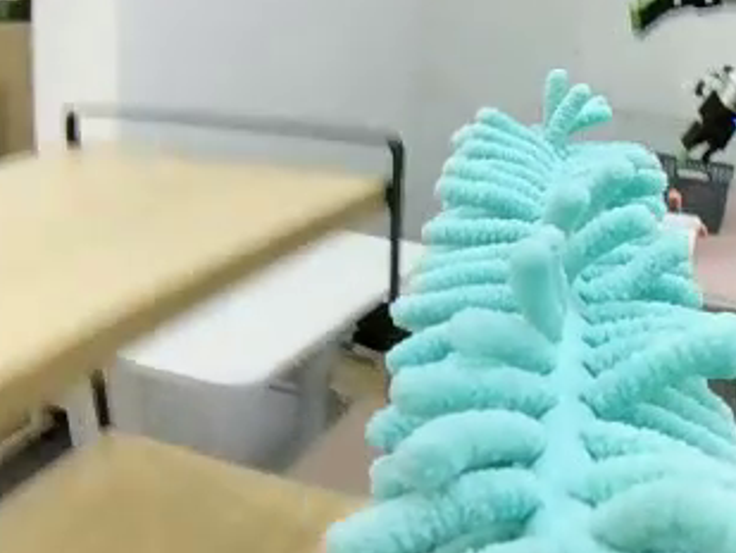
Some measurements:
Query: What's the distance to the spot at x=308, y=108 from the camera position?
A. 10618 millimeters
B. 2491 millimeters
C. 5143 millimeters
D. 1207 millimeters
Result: B
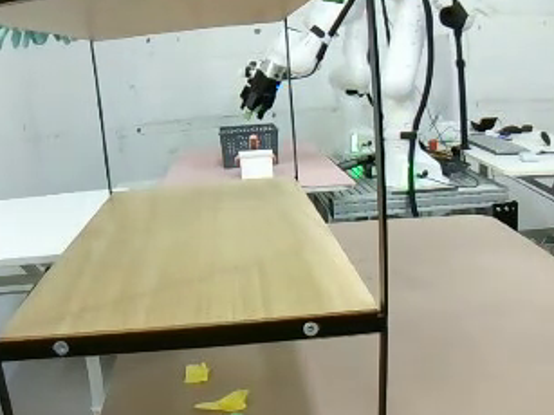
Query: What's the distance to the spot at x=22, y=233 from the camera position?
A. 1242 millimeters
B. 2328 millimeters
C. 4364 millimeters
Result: A
